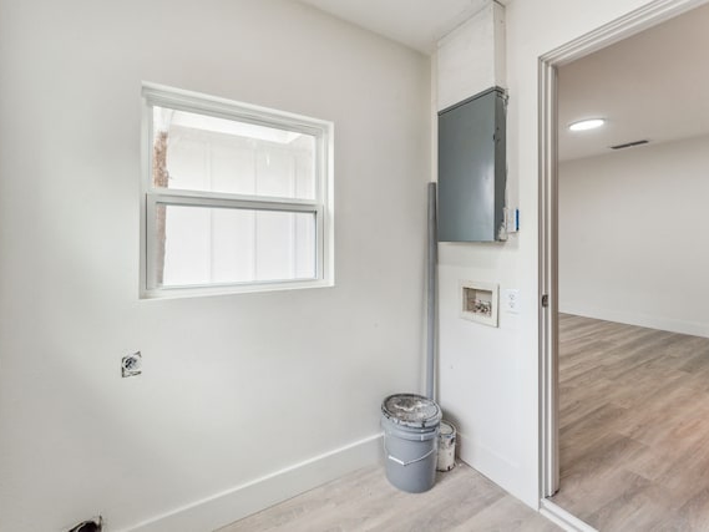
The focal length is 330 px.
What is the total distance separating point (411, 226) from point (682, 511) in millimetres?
1989

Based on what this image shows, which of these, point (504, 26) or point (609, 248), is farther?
point (609, 248)

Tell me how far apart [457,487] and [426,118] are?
223 centimetres

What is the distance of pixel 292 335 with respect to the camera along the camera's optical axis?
176 cm

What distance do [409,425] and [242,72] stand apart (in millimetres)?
1969

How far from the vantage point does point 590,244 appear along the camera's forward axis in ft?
18.8

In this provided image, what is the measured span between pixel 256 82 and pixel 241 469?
190 cm

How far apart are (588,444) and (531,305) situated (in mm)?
1293

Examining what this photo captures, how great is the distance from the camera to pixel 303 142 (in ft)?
6.20

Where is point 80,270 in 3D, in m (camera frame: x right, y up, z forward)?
(-1.07, -0.02, 1.26)

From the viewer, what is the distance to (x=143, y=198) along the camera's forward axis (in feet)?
4.72

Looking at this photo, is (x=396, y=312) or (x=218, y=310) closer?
(x=218, y=310)

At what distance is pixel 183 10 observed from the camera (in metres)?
1.45

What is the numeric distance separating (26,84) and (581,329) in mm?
6146

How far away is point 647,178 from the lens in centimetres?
500

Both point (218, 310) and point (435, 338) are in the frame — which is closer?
point (218, 310)

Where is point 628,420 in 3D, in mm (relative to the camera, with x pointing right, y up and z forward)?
(2019, -1142, 2560)

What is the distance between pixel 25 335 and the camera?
1175 millimetres

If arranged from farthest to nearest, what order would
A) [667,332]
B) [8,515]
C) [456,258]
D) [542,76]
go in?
[667,332], [456,258], [542,76], [8,515]

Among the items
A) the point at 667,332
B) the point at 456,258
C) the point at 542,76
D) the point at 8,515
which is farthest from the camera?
the point at 667,332

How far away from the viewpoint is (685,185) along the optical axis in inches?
183

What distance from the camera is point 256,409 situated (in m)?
1.66

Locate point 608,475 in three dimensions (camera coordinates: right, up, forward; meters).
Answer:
(1.45, -1.20, 1.97)
